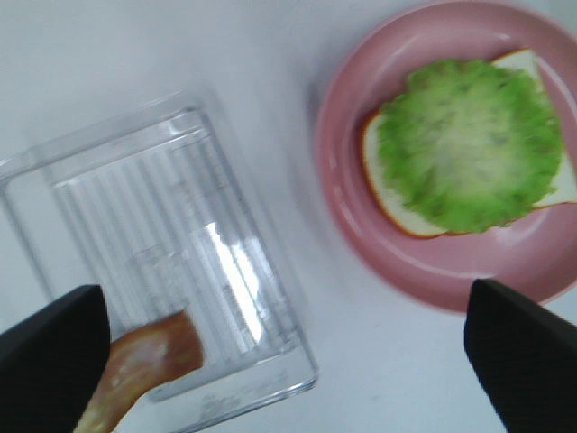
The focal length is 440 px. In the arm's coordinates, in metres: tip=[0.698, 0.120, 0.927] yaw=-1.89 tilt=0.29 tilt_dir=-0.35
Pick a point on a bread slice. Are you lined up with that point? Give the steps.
Bread slice: at (409, 221)
Spot straight below the gripper: (278, 222)
Error right in the image ≈ 0.087 m
Error up in the image ≈ 0.005 m
Image right, in the arm's axes = (cos(yaw), sin(yaw)) = (cos(-1.89), sin(-1.89)) = (-0.314, -0.949)
Image up, in the arm's axes = (-sin(yaw), cos(yaw)) = (0.949, -0.314)
Move = error right × image right + error up × image up = 0.087 × (-0.314, -0.949) + 0.005 × (0.949, -0.314) = (-0.023, -0.084) m
Target = tip + move = (0.698, 0.120) + (-0.023, -0.084) = (0.675, 0.036) m
Distance to move = √((-0.023)² + (-0.084)²) = 0.087 m
Lined up (within 0.02 m)? 0.087 ≥ 0.02, so no
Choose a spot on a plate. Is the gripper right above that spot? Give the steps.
Plate: at (529, 254)
Spot straight below the gripper: (278, 222)
Error right in the image ≈ 0.178 m
Error up in the image ≈ -0.018 m
Image right, in the arm's axes = (cos(yaw), sin(yaw)) = (cos(-1.89), sin(-1.89)) = (-0.314, -0.949)
Image up, in the arm's axes = (-sin(yaw), cos(yaw)) = (0.949, -0.314)
Move = error right × image right + error up × image up = 0.178 × (-0.314, -0.949) + (-0.018) × (0.949, -0.314) = (-0.073, -0.163) m
Target = tip + move = (0.698, 0.120) + (-0.073, -0.163) = (0.625, -0.043) m
Distance to move = √((-0.073)² + (-0.163)²) = 0.179 m
Lined up (within 0.02 m)? 0.179 ≥ 0.02, so no
